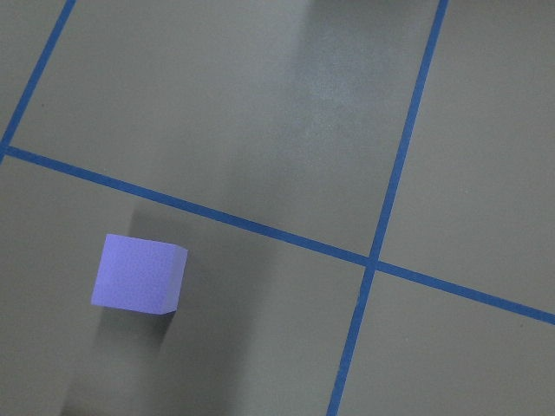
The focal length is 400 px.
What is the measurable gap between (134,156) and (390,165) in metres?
0.275

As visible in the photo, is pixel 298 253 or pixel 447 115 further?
pixel 447 115

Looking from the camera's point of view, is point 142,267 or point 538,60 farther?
point 538,60

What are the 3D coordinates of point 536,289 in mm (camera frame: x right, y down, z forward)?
(273, 87, 421)

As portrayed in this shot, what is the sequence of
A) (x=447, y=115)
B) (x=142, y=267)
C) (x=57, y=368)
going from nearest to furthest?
1. (x=142, y=267)
2. (x=57, y=368)
3. (x=447, y=115)

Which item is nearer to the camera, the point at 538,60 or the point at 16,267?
the point at 16,267

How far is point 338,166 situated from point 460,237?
5.87 inches

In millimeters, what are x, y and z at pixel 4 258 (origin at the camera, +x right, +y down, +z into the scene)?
(-274, 53, 401)

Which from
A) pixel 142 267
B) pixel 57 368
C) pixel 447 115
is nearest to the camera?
pixel 142 267

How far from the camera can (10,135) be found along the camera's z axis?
0.422 metres

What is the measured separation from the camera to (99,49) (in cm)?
44.2

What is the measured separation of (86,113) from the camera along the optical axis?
0.430 m

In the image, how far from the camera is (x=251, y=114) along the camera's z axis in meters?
0.438

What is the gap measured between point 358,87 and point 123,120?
260mm

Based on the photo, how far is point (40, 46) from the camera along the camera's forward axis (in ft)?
1.442

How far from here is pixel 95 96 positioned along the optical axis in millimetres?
433

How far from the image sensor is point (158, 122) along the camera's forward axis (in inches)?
16.99

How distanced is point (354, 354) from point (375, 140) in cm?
22.6

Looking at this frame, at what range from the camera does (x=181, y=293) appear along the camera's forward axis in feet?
1.324

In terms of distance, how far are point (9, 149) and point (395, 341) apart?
1.467 feet

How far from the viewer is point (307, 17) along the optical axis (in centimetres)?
46.0

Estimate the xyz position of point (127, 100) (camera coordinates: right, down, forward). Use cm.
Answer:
(-16.3, -11.6, 43.4)

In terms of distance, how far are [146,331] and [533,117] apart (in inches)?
18.87
